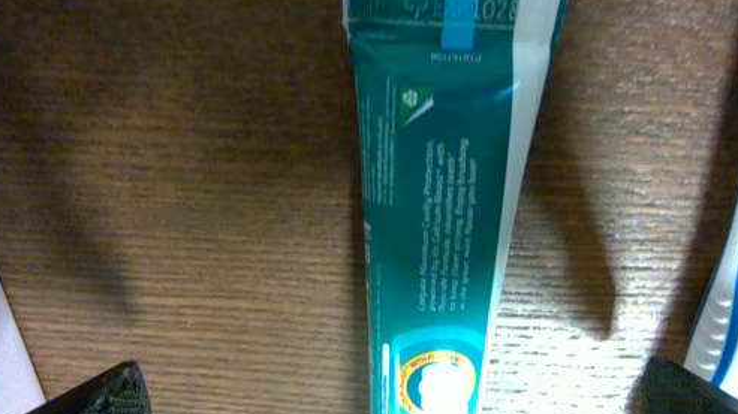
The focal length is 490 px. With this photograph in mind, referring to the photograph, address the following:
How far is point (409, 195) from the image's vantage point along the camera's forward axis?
0.265 ft

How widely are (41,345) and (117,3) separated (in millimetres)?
80

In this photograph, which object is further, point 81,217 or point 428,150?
point 81,217

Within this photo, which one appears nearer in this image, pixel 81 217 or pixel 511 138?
pixel 511 138

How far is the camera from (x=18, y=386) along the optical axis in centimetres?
11.0

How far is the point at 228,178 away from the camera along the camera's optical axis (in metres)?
0.097

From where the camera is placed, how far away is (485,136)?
79mm

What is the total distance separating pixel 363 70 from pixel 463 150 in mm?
21

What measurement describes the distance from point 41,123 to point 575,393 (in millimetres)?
128

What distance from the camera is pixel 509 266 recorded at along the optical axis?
0.331 feet

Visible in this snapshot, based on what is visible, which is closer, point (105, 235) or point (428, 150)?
point (428, 150)

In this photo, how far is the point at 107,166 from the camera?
98 millimetres

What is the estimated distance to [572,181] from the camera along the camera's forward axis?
94mm

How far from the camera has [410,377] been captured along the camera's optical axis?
3.52 inches

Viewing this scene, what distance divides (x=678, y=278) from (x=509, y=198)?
1.90 inches

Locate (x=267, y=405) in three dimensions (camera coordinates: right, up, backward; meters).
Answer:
(-0.024, -0.048, -0.117)

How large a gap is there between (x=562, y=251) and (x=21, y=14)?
0.112 metres

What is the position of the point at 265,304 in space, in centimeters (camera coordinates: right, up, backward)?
(-2.3, -2.1, -10.7)

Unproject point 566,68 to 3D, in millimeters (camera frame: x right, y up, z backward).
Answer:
(36, 25, -87)

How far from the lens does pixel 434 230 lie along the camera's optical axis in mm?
82
